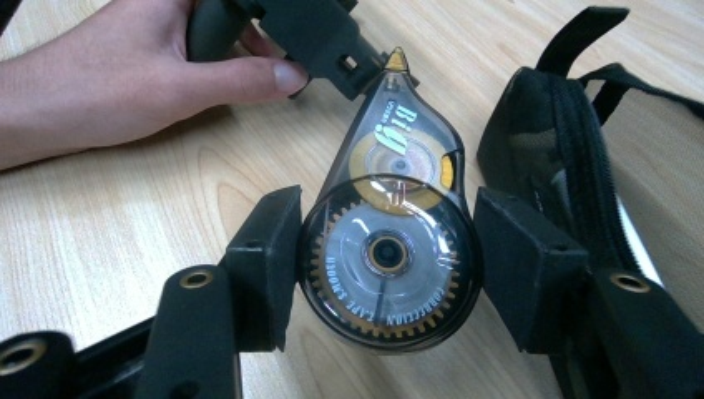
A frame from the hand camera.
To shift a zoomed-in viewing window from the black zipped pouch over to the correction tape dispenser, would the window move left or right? left
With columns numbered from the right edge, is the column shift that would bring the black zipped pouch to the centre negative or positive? positive
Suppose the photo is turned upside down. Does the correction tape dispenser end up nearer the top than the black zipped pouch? yes
